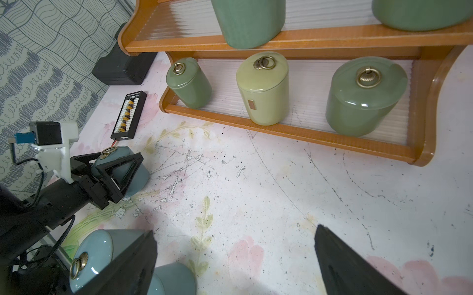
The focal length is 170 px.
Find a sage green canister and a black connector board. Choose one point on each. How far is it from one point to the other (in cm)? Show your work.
Sage green canister: at (186, 79), depth ≈ 31.8 cm
Black connector board: at (132, 107), depth ≈ 48.6 cm
Gap across the image ≈ 20.8 cm
Depth gap = 48.6 - 31.8 = 16.8 cm
Distance = √(gap across the image² + depth gap²) = √(20.8² + 16.8²) = 26.7 cm
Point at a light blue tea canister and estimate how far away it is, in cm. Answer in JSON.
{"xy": [173, 281], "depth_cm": 23.0}
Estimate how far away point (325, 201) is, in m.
0.25
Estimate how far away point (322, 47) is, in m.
0.17
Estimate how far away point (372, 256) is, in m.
0.21
